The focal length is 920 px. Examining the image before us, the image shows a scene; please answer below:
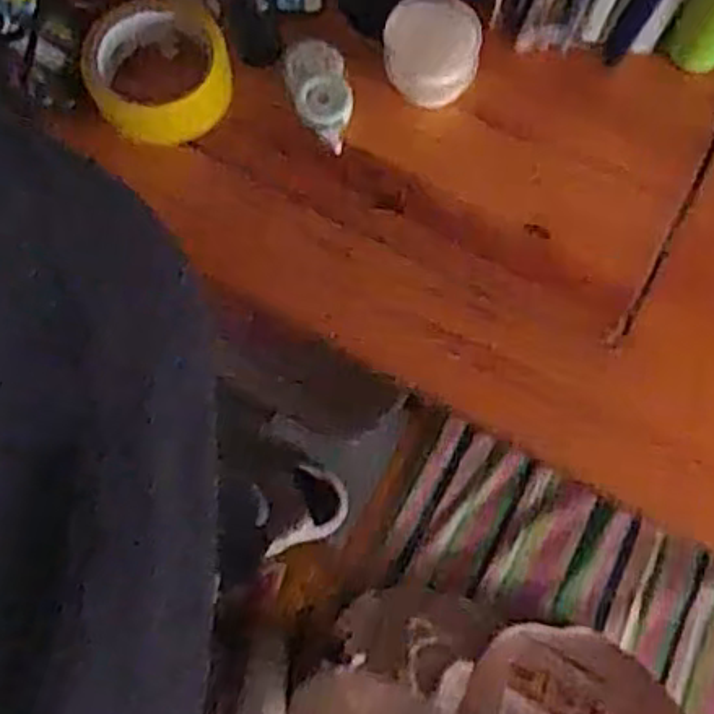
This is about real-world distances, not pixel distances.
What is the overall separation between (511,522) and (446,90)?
418 millimetres

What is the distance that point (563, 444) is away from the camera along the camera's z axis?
62.1cm

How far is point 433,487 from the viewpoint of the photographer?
0.843 meters

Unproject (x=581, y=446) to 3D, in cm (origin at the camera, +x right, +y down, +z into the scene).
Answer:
(15.0, 5.9, 61.6)

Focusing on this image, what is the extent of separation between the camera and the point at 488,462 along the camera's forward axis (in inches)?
33.73

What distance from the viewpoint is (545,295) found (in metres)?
0.627

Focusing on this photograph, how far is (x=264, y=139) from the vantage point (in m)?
0.649

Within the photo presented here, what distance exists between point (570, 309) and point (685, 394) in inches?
3.70

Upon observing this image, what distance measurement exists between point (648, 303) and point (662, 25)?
0.205 m

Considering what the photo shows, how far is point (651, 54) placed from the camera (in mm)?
664

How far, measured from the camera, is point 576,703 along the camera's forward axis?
0.794 metres

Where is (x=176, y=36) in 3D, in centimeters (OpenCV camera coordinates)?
(-13.2, -23.4, 66.3)

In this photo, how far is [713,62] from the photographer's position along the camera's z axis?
0.656m

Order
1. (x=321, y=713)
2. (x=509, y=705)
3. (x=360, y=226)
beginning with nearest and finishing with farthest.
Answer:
1. (x=321, y=713)
2. (x=360, y=226)
3. (x=509, y=705)

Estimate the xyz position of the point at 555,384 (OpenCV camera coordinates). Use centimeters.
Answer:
(13.3, 1.8, 61.5)

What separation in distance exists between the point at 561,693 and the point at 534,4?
0.559 meters

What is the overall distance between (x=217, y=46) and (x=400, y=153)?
5.83 inches

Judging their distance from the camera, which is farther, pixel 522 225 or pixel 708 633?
pixel 708 633

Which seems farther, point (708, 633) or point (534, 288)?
point (708, 633)

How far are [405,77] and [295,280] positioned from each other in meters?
0.161

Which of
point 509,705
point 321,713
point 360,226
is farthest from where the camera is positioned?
point 509,705

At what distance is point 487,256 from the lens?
63.7cm

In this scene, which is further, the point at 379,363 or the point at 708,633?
the point at 708,633
